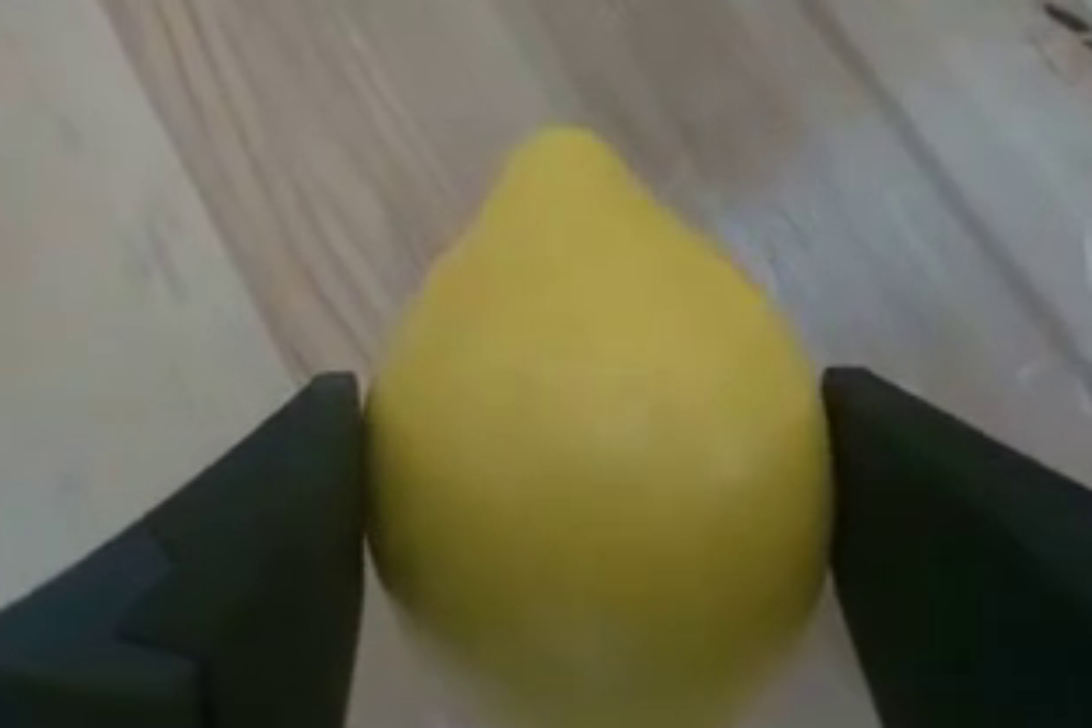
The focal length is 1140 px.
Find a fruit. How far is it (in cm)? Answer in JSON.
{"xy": [600, 439], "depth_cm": 8.7}
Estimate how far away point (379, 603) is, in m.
0.128
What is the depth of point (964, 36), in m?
0.138
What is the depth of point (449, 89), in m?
0.142
